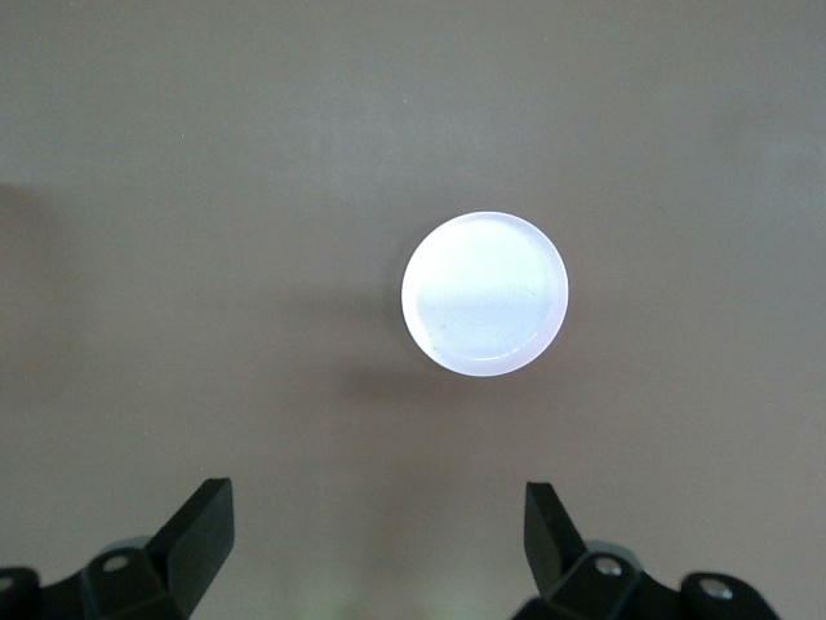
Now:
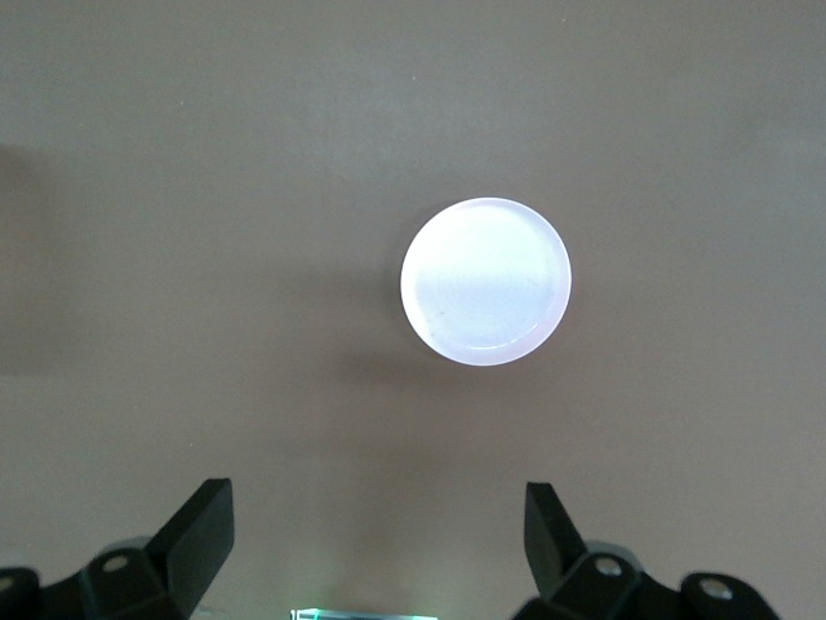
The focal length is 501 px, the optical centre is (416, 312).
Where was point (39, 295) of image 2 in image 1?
[48, 326]
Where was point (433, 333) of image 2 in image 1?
[435, 347]
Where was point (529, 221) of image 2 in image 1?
[524, 233]
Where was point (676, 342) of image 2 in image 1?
[675, 345]
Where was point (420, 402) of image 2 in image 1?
[425, 415]
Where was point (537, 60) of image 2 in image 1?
[523, 78]
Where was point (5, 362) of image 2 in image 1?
[16, 393]
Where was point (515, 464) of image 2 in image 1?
[523, 473]
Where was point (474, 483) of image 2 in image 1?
[483, 494]
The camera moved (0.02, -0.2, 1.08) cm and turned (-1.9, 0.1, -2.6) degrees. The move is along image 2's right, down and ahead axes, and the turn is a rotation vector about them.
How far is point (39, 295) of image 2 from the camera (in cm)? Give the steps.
Match in image 1: (48, 326)
Lens distortion: small
With the camera's turn undone = (48, 326) rotated by (1.9, -0.1, 2.6) degrees = (47, 293)
Disparity in x = 47 − 39 = 8 px, too small to triangulate
Depth by eye ≈ 55.9 cm
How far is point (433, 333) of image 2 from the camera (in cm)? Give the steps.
Match in image 1: (435, 347)
Lens distortion: small
With the camera's turn undone = (435, 347) rotated by (1.9, -0.1, 2.6) degrees = (433, 331)
Disparity in y = 331 − 333 = -2 px, too small to triangulate
Depth by eye ≈ 56.4 cm
